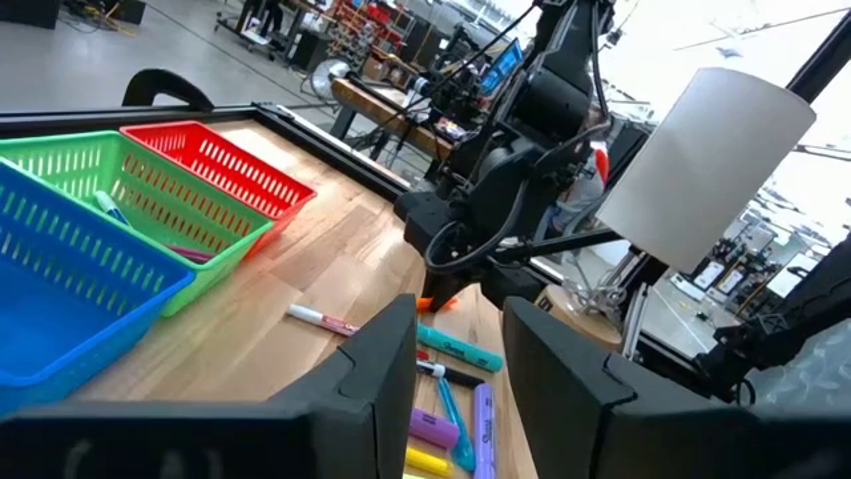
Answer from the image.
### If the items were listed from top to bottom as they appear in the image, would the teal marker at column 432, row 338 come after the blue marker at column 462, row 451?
no

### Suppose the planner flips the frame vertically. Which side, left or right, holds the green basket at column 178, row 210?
left

